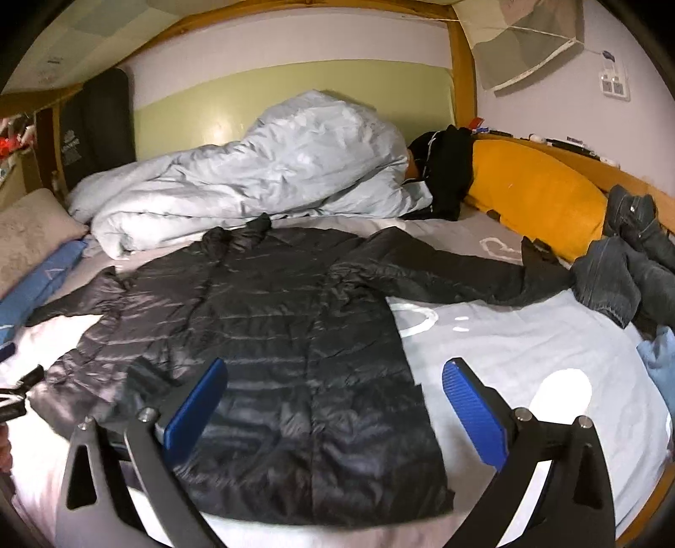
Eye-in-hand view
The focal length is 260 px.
1. how far is the light blue duvet at pixel 253,181 from point 425,420 in real life
(Unit: millimeters) Tell me briefly.
I'd say 677 mm.
2. Which is further off, the yellow cushion at pixel 536,198 or the jacket at pixel 274,316? Tell me briefly.
My answer is the yellow cushion.
3. Distance of the light blue duvet at pixel 253,181 from the lens? (Unit: millimeters) Tell me briefly.
646 mm.
4. Estimate how far from the lens point 403,386 is. (Unit: millimeters) Tell me briefly.
Looks like 220 mm.
5. Point 270,264 and point 427,452: which of them is farther from the lens? Tell me briefly.
Point 270,264, by depth.
6. Point 425,420 — depth? (Unit: millimeters) Tell me briefly.
I'd say 189 mm.
7. Okay, point 257,474 versus point 223,174: which one's closer to the camera? Tell me briefly.
Closer: point 257,474
